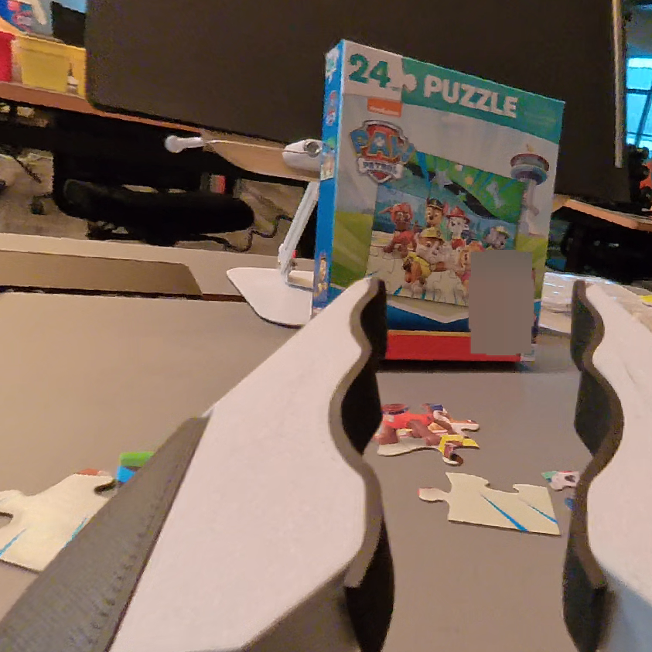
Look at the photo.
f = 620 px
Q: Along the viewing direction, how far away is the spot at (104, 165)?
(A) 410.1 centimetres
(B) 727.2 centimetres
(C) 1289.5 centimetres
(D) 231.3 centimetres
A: (D)
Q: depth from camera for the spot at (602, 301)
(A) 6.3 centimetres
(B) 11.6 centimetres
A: (B)
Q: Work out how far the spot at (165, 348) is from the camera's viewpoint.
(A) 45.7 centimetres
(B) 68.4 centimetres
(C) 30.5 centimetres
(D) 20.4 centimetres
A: (A)
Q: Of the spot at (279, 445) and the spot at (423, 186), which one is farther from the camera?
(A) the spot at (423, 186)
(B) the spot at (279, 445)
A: (A)
